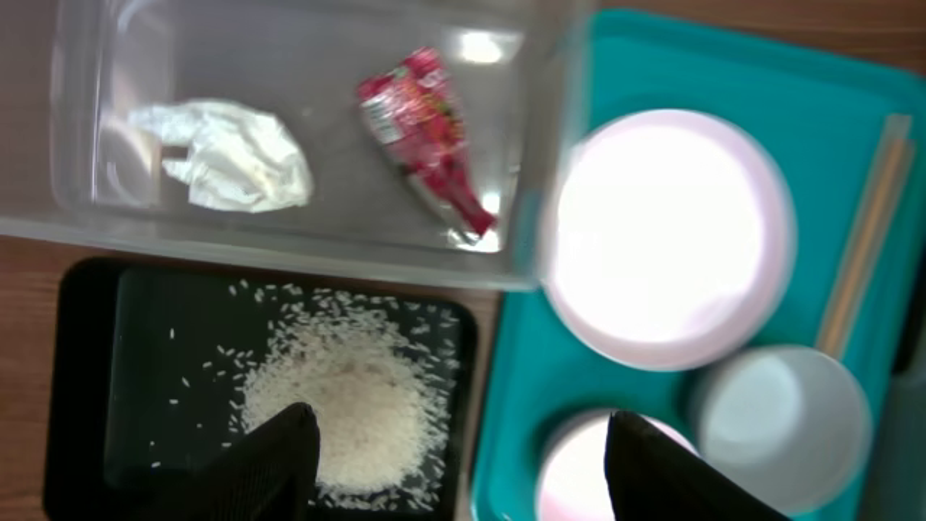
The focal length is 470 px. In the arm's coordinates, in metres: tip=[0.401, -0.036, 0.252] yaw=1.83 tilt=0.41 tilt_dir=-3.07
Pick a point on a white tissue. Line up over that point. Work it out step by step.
White tissue: pixel (246, 174)
Going straight down, the gripper lands at: (435, 289)
Error right in the picture ≈ -0.118 m
Error up in the picture ≈ 0.075 m
Picture right, in the arm's axes = (cos(yaw), sin(yaw)) = (cos(1.83), sin(1.83)) = (-0.256, 0.967)
Picture up, in the arm's axes = (-sin(yaw), cos(yaw)) = (-0.967, -0.256)
Move = error right * picture right + error up * picture up = -0.118 * (-0.256, 0.967) + 0.075 * (-0.967, -0.256) = (-0.042, -0.133) m
Target = tip + move = (0.401, -0.036) + (-0.042, -0.133) = (0.359, -0.169) m
Distance to move = sqrt((-0.042)^2 + (-0.133)^2) = 0.139 m
Already lined up (within 0.02 m)? 0.139 >= 0.02, so no
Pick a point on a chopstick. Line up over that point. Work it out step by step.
Chopstick: pixel (891, 161)
Going straight down, the gripper lands at: (435, 289)
Error right in the picture ≈ 0.347 m
Error up in the picture ≈ 0.100 m
Picture right, in the arm's axes = (cos(yaw), sin(yaw)) = (cos(1.83), sin(1.83)) = (-0.256, 0.967)
Picture up, in the arm's axes = (-sin(yaw), cos(yaw)) = (-0.967, -0.256)
Move = error right * picture right + error up * picture up = 0.347 * (-0.256, 0.967) + 0.100 * (-0.967, -0.256) = (-0.186, 0.310) m
Target = tip + move = (0.401, -0.036) + (-0.186, 0.310) = (0.215, 0.274) m
Distance to move = sqrt((-0.186)^2 + 0.310^2) = 0.362 m
Already lined up (within 0.02 m)? 0.362 >= 0.02, so no
